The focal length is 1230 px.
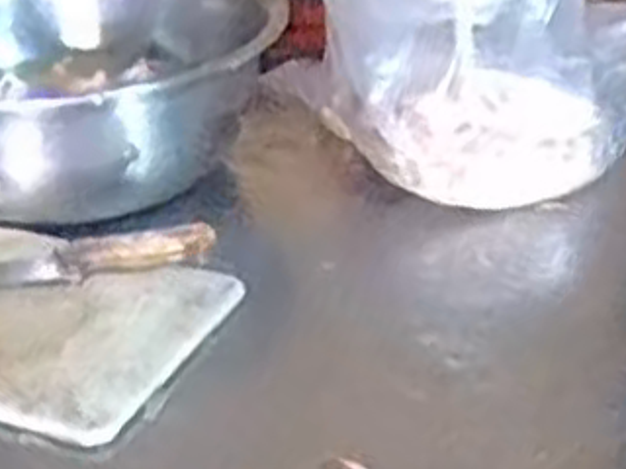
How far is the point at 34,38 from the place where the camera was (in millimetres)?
1298

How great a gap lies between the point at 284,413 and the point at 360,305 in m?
0.190

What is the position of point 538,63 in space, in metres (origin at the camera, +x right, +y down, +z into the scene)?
(0.204, -0.154, 1.138)

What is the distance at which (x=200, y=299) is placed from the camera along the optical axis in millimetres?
988

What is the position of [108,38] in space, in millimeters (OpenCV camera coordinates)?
(-217, -209, 1315)

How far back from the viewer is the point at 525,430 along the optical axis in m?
0.839

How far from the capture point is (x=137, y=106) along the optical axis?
1.060 metres

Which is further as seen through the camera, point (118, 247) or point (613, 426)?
point (118, 247)

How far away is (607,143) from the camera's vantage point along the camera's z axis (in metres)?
1.184

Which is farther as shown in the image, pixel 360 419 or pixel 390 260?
pixel 390 260

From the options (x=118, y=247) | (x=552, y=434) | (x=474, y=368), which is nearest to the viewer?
(x=552, y=434)

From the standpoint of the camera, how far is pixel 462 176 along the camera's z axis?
43.92 inches

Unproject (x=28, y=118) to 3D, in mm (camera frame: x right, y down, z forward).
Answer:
(-233, -95, 1008)

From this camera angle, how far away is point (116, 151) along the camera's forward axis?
1.047m

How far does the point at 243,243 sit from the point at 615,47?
53.3 centimetres

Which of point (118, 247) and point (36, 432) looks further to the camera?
point (118, 247)

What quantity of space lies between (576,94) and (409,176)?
0.169 metres

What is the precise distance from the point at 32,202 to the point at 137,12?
32.0 cm

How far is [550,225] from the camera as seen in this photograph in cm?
112.1

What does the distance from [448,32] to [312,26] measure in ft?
1.040

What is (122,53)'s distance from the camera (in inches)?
51.86

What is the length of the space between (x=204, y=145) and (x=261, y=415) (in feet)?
1.058

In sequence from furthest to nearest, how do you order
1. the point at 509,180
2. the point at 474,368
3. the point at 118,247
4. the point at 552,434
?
the point at 509,180, the point at 118,247, the point at 474,368, the point at 552,434
